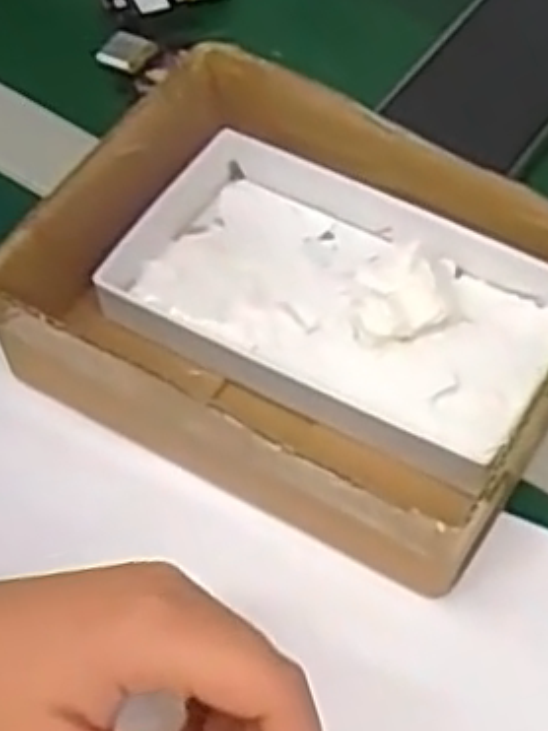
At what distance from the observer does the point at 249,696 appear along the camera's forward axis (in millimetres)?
317

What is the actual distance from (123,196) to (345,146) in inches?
3.72

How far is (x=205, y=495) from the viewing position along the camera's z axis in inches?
18.05

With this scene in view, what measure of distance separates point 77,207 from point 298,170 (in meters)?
0.096

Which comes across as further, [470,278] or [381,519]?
[470,278]

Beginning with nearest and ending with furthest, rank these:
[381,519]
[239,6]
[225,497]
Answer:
[381,519] → [225,497] → [239,6]

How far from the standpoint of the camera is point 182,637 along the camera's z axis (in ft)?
1.034

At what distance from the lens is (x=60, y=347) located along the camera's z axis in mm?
448

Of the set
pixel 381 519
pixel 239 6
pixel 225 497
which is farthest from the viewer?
pixel 239 6

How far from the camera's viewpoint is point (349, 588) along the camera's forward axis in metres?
0.428

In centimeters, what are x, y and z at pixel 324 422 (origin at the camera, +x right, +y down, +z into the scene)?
(1.9, 2.2, 46.0)

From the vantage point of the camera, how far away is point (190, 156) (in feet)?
1.688

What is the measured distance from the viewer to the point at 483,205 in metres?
0.480

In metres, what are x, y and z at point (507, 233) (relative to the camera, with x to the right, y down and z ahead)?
(0.094, -0.054, 0.480)

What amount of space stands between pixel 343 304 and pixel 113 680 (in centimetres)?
20.9

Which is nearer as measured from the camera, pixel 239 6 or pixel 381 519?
pixel 381 519

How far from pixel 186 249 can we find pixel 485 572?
187 mm

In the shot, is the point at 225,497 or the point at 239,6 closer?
the point at 225,497

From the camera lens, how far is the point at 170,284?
0.504 meters

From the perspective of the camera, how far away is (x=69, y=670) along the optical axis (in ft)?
1.027

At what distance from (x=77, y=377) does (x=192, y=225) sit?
0.303 ft

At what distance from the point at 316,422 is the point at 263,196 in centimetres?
11.7

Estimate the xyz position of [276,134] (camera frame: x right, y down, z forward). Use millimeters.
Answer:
(2, -98, 515)
